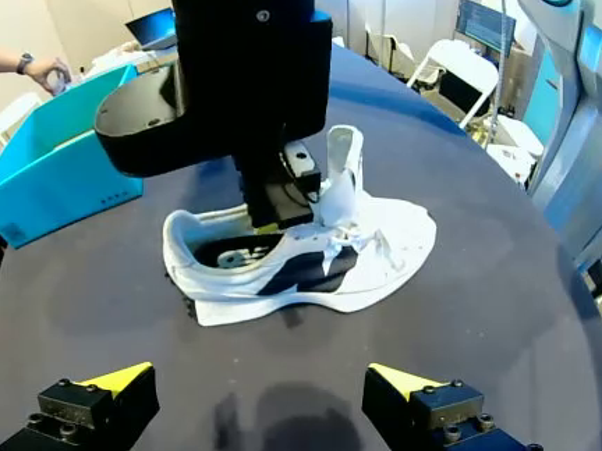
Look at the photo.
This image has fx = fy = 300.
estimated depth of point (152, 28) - 1374 millimeters
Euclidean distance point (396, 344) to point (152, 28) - 2022 millimeters
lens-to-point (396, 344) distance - 277 millimeters
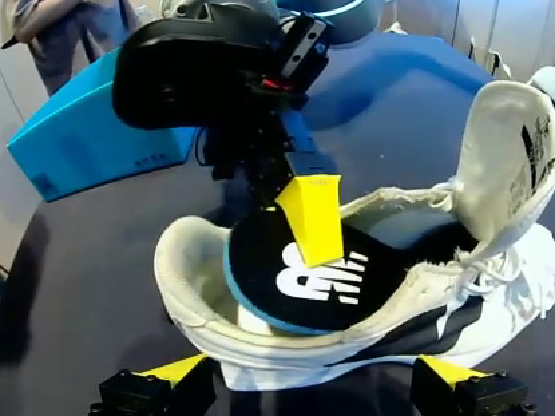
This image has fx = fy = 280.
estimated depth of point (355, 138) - 339 millimeters
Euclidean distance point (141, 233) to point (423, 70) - 600 millimeters
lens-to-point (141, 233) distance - 286 millimeters
